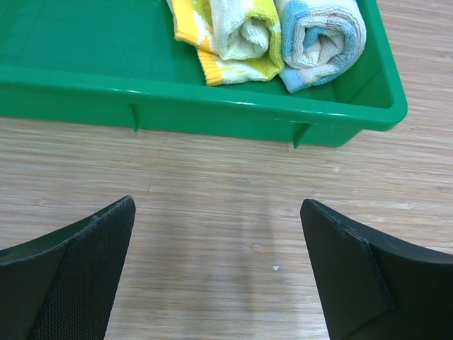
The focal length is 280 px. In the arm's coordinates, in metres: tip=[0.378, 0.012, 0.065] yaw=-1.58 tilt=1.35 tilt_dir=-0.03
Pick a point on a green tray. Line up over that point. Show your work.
Green tray: pixel (93, 61)
Going straight down, the gripper lands at: (214, 230)
Offset right in the image ≈ -0.107 m
Offset up in the image ≈ 0.141 m
Image right, in the arm's axes = (cos(yaw), sin(yaw)) = (cos(-1.58), sin(-1.58)) = (-0.009, -1.000)
Image up, in the arm's axes = (-sin(yaw), cos(yaw)) = (1.000, -0.009)
Move = offset right × image right + offset up × image up = -0.107 × (-0.009, -1.000) + 0.141 × (1.000, -0.009) = (0.142, 0.106) m
Target = tip + move = (0.378, 0.012) + (0.142, 0.106) = (0.520, 0.118) m
Length of the move = √(0.142² + 0.106²) = 0.177 m
Lined up already (within 0.02 m)? 0.177 ≥ 0.02, so no
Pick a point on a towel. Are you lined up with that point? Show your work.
Towel: pixel (323, 31)
Going straight down, the gripper lands at: (214, 230)
Offset right in the image ≈ 0.076 m
Offset up in the image ≈ 0.136 m
Image right, in the arm's axes = (cos(yaw), sin(yaw)) = (cos(-1.58), sin(-1.58)) = (-0.009, -1.000)
Image up, in the arm's axes = (-sin(yaw), cos(yaw)) = (1.000, -0.009)
Move = offset right × image right + offset up × image up = 0.076 × (-0.009, -1.000) + 0.136 × (1.000, -0.009) = (0.135, -0.077) m
Target = tip + move = (0.378, 0.012) + (0.135, -0.077) = (0.513, -0.065) m
Length of the move = √(0.135² + (-0.077)²) = 0.155 m
Lined up (within 0.02 m)? 0.155 ≥ 0.02, so no
